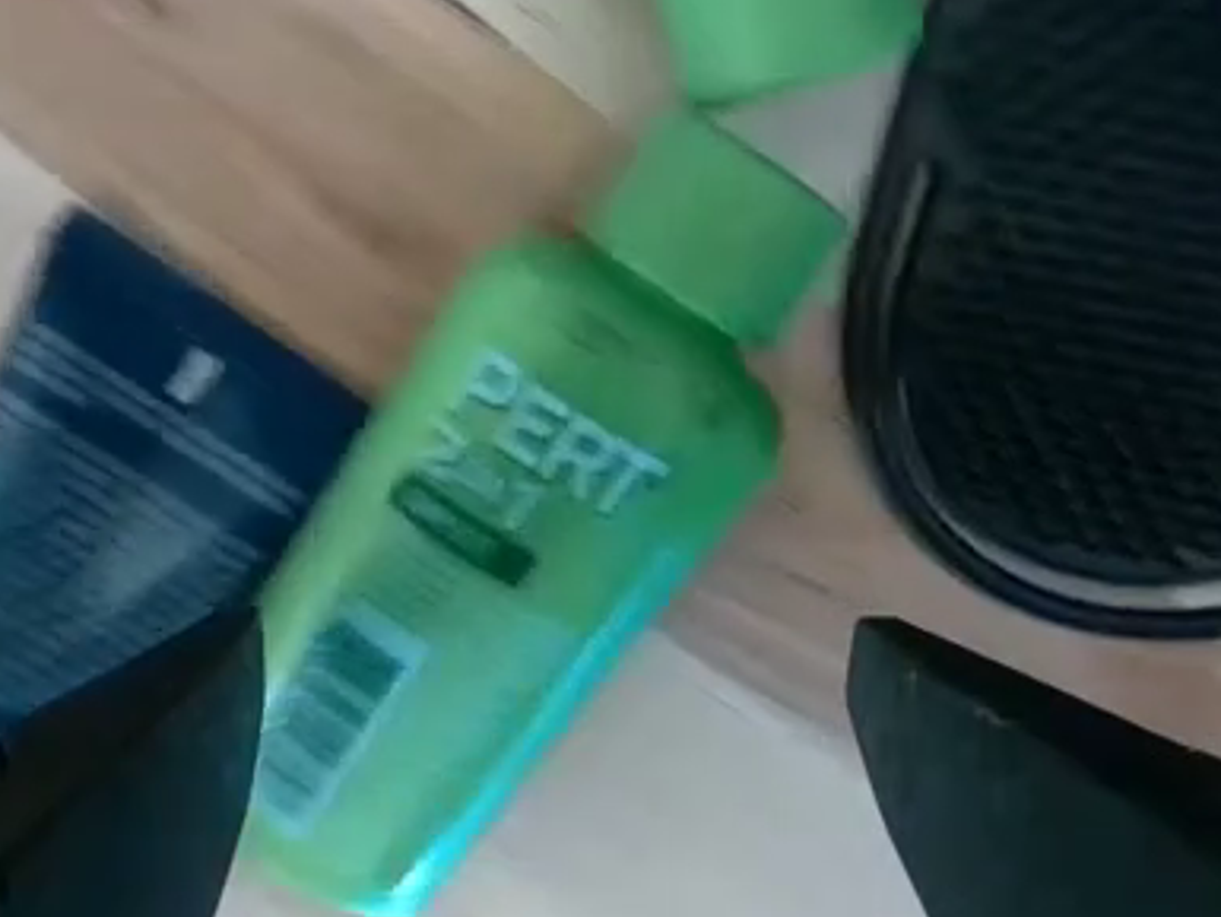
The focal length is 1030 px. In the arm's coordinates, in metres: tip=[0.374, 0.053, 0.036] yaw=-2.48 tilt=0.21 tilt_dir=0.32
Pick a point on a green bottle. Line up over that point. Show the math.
Green bottle: at (515, 572)
Where the gripper would land: (574, 658)
Gap right in the picture: about -0.007 m
Gap up in the picture: about 0.011 m
Picture right, in the arm's axes = (cos(yaw), sin(yaw)) = (cos(-2.48), sin(-2.48)) = (-0.789, -0.614)
Picture up, in the arm's axes = (-sin(yaw), cos(yaw)) = (0.614, -0.789)
Move = gap right * picture right + gap up * picture up = -0.007 * (-0.789, -0.614) + 0.011 * (0.614, -0.789) = (0.012, -0.004) m
Target = tip + move = (0.374, 0.053) + (0.012, -0.004) = (0.386, 0.049) m
Distance to move = sqrt(0.012^2 + (-0.004)^2) = 0.013 m
Already lined up (within 0.02 m)? 0.013 < 0.02, so yes
